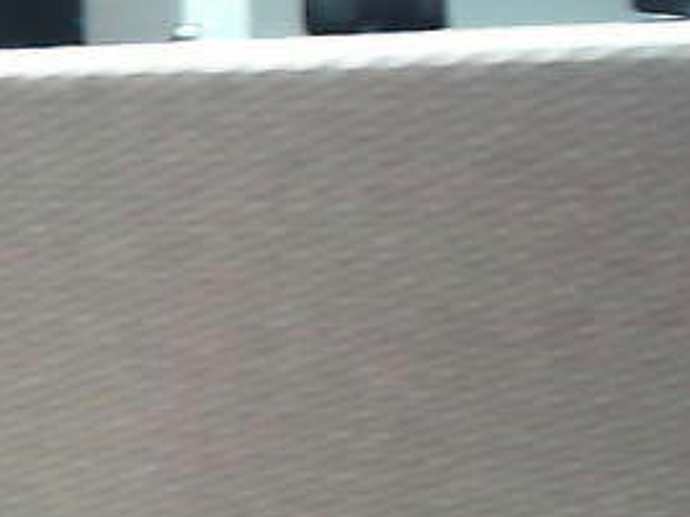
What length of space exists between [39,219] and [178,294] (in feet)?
0.05

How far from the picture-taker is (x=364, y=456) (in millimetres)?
107

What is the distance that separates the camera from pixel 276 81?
3.97 inches

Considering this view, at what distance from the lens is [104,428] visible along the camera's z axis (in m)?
0.11

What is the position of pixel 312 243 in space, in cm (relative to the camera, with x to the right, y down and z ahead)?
(-0.3, -0.1, 10.3)

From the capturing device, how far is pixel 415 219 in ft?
0.34

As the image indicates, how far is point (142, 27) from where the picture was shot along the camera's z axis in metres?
3.34

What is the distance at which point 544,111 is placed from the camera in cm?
10.1

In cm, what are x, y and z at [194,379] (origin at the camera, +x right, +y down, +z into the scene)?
(-1.4, 1.1, 10.6)

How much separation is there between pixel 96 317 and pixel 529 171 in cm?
4.0

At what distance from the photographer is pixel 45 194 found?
10.3 centimetres

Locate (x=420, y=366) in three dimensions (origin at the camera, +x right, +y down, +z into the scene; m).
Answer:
(0.007, 0.010, 0.105)

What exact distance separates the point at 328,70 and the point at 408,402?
3.0 cm

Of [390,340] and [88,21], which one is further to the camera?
[88,21]

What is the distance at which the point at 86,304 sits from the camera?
4.14 inches

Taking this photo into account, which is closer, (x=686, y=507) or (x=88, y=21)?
(x=686, y=507)

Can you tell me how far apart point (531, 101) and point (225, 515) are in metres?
0.05

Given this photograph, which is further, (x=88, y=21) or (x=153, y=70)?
(x=88, y=21)

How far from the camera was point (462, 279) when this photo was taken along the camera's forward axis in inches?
4.07
